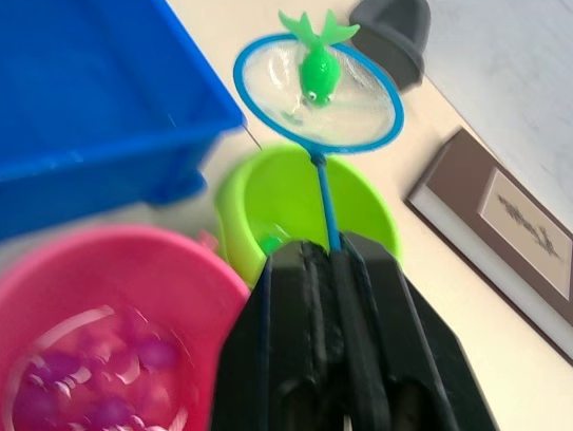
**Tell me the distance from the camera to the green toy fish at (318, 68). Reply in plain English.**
Looks like 17.7 cm.

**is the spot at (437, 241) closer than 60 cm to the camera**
Yes.

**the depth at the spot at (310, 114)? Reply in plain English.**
About 17.9 cm.

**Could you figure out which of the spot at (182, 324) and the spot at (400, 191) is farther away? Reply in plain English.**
Farther: the spot at (400, 191)

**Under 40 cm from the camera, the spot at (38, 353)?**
Yes.

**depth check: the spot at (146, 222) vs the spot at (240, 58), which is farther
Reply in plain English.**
The spot at (146, 222) sits farther back.

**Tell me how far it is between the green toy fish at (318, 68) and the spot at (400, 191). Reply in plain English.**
Roughly 28.7 cm in a straight line.

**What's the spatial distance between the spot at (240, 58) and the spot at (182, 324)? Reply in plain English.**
I'd say 13.8 cm.

